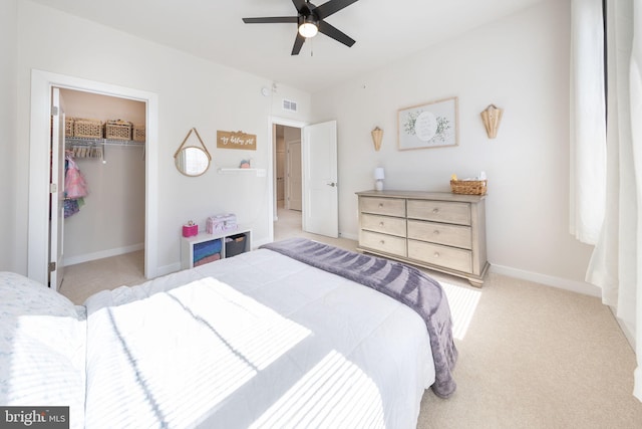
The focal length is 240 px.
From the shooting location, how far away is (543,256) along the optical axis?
99.3 inches

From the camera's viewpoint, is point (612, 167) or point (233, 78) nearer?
point (612, 167)

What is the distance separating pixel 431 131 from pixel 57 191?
4.20 metres

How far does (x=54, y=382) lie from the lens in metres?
0.61

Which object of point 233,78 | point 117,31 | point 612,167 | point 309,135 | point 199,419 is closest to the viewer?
point 199,419

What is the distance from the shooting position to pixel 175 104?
3020 mm

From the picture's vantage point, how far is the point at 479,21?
2.64m

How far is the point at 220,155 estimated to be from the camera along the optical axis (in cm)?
346

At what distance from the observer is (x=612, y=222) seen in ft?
3.67

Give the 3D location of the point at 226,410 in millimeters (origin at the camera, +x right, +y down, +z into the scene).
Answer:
(-242, 499, 623)

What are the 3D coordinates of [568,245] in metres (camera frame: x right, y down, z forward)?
(2.42, 0.30, 2.39)

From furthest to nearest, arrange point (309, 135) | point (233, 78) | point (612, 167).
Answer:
1. point (309, 135)
2. point (233, 78)
3. point (612, 167)

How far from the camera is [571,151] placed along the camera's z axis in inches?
82.2

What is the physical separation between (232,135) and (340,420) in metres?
3.60

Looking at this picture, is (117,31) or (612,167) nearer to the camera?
(612,167)

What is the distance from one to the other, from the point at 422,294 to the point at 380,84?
3.38 m

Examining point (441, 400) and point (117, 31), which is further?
point (117, 31)

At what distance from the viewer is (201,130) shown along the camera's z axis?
3.25 meters

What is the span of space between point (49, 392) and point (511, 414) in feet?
5.82

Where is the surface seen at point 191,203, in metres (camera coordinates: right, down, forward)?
(-1.72, -0.15, 3.24)

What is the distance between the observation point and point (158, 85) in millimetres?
2900

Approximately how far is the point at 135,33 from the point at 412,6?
295 centimetres

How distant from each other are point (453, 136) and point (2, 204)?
4.33 m
